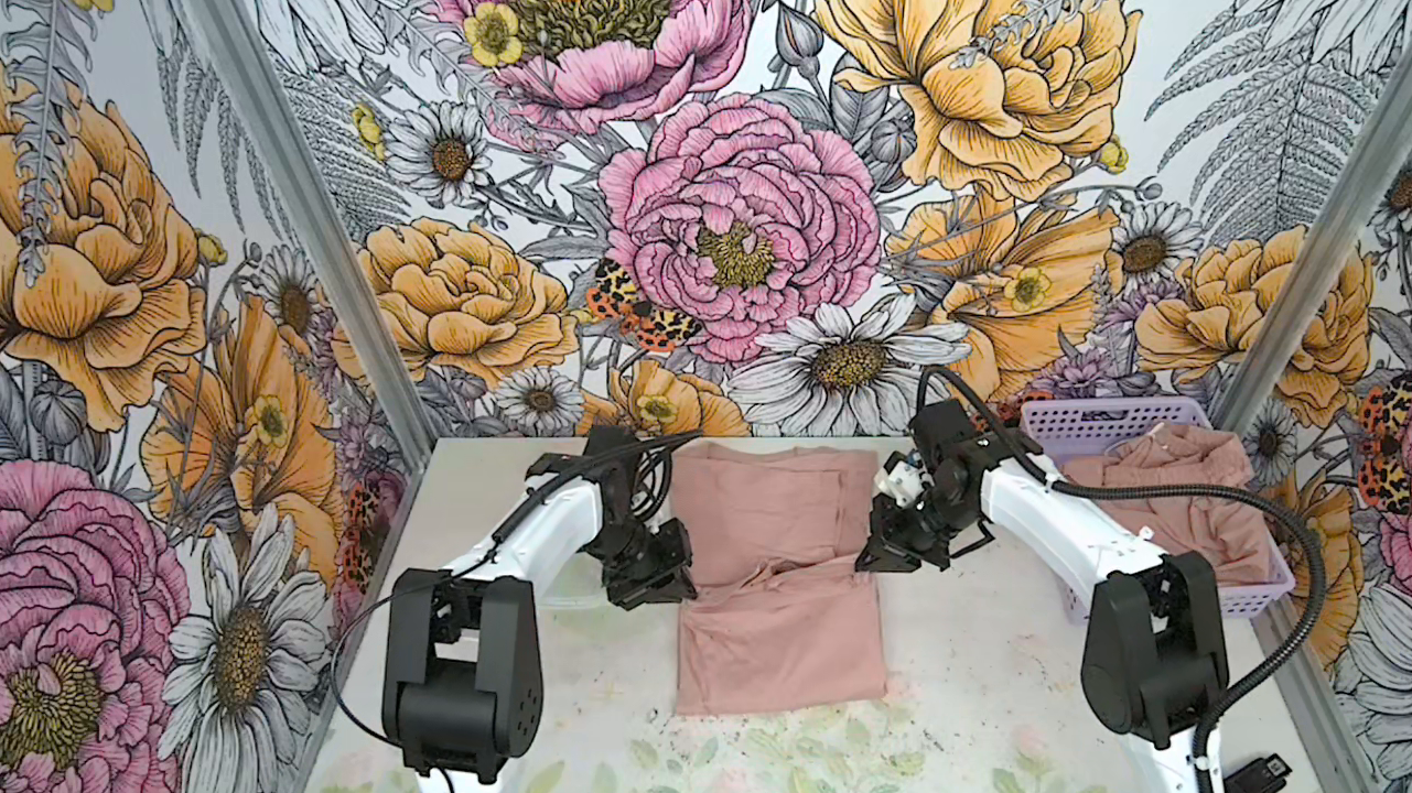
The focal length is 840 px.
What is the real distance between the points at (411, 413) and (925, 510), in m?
0.764
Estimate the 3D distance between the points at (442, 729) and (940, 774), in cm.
55.0
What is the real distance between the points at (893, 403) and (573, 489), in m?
0.634
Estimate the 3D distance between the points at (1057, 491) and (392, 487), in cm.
93.5
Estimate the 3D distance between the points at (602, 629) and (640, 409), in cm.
35.6
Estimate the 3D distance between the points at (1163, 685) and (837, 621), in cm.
42.1
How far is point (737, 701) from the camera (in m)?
0.958
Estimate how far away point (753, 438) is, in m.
1.275
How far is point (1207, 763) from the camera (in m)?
0.632
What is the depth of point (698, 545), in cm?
111.2
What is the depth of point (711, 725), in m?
0.956
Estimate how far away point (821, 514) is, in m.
1.138
